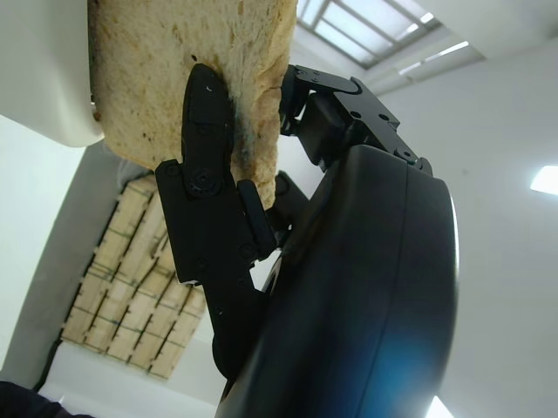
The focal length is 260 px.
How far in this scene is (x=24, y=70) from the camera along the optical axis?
10.7 cm

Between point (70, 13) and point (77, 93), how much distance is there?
35mm

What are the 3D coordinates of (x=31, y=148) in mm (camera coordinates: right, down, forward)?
(-321, -77, 345)

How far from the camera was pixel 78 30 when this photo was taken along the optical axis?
107 mm

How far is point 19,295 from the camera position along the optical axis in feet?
1.592

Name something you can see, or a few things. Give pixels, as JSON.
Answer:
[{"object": "bread", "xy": [149, 70]}]

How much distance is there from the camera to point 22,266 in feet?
1.476

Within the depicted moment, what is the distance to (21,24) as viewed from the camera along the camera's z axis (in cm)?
9.2

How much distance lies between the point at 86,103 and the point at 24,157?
1.021 ft

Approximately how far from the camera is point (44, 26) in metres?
0.094

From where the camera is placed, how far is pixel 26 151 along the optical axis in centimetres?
34.0

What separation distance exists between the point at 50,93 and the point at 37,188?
383mm

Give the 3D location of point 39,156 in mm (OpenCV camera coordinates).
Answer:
(-331, -71, 370)

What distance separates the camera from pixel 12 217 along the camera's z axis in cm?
36.8
